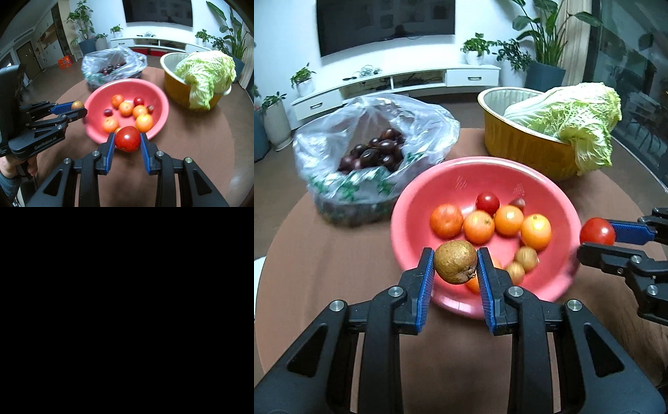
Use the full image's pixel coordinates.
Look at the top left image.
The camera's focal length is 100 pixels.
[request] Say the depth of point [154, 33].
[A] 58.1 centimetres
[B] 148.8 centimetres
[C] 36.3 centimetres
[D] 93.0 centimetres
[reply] B
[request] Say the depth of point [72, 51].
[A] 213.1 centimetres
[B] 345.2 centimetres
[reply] A
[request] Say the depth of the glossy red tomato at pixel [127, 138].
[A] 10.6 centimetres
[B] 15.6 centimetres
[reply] A
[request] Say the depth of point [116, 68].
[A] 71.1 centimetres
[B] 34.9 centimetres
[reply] B
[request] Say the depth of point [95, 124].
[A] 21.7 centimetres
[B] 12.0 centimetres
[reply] A
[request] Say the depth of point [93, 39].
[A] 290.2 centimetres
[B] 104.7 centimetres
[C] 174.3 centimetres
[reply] C
